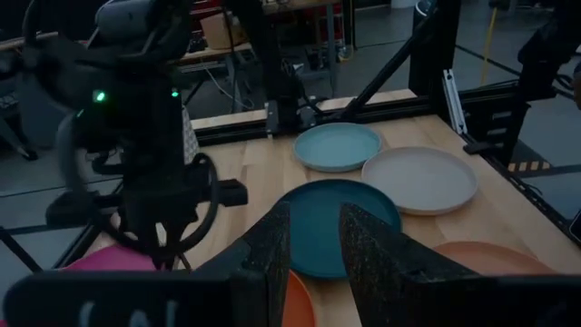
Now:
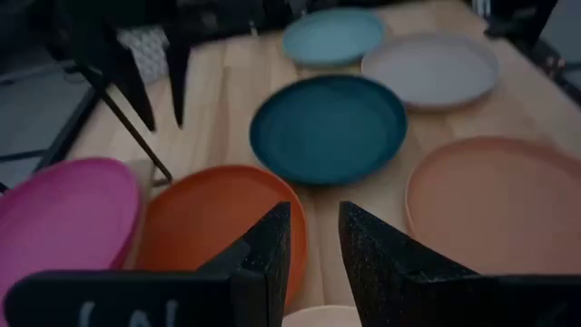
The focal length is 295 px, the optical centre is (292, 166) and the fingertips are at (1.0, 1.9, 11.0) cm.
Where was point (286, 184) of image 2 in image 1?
[298, 279]
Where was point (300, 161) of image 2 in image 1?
[310, 256]
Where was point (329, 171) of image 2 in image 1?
[335, 267]
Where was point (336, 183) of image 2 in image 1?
[342, 277]
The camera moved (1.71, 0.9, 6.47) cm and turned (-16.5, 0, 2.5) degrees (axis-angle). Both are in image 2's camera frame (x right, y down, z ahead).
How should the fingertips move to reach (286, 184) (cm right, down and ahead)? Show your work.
Same point in image 1: (298, 279)
Lens distortion: small
Without the rotation = (298, 279) rotated by (16.5, 0, -2.5) degrees = (300, 189)
Parallax in x = 300 - 286 = 14 px
Pixels from centre = 300 - 292 = 8 px
Depth = (focal length × move right - pixels from centre × move ahead) / parallax = (295 × 1.71 - 8 × 6.47) / 14 = (504.45 - 51.76) / 14 = 452.69 / 14 = 32.3 cm
Right of the camera = (x - centre x) × depth / focal length = (286 - 292) × 32.3 / 295 = -0.7 cm
Down from the camera = (y - centre y) × depth / focal length = (184 - 166) × 32.3 / 295 = 2.0 cm
From the fingertips = (right, down, depth) - fingertips = (-0.7, 2.0, 32.3) - (1.0, 1.9, 11.0) = (-1.7, 0.1, 21.3) cm
If I closed now, would that point be between the fingertips? no
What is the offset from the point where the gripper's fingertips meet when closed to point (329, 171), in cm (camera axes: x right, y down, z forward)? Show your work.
Same point in image 1: (335, 267)
Lens distortion: small
Without the rotation = (335, 267) rotated by (16.5, 0, -2.5) degrees = (335, 177)
Parallax in x = 335 - 329 = 6 px, too small to triangulate
Depth by eye ≈ 34.5 cm
Right of the camera = (x - centre x) × depth / focal length = (329 - 292) × 34.5 / 295 = 4.3 cm
Down from the camera = (y - centre y) × depth / focal length = (171 - 166) × 34.5 / 295 = 0.6 cm
From the fingertips = (right, down, depth) - fingertips = (4.3, 0.6, 34.5) - (1.0, 1.9, 11.0) = (3.3, -1.3, 23.5) cm
If I closed now, would that point be between the fingertips? no
